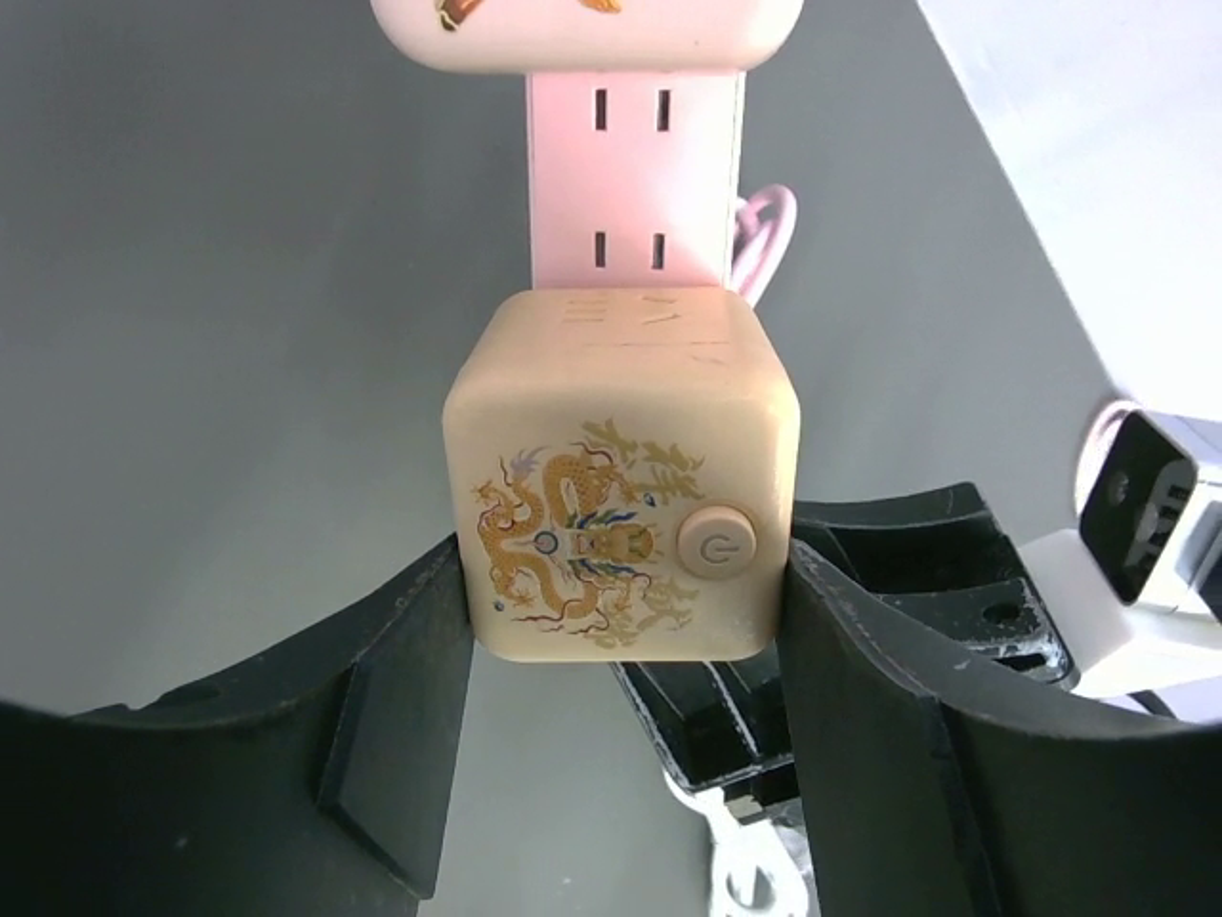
To get the white plastic plug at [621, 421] onto the pink socket strip, is the required image direction down or up? Answer: up
is a 10 cm opening between the fingers too small for the white plastic plug? (Y/N) Answer: N
